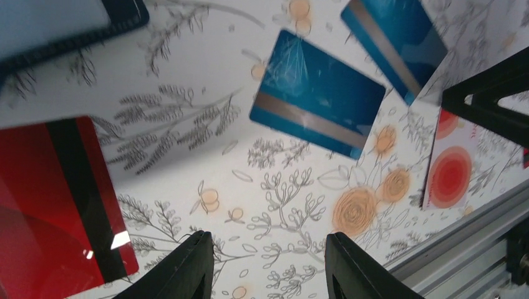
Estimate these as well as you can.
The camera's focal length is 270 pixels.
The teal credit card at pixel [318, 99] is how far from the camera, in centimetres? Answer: 16.4
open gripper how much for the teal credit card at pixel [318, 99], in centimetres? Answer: 5.3
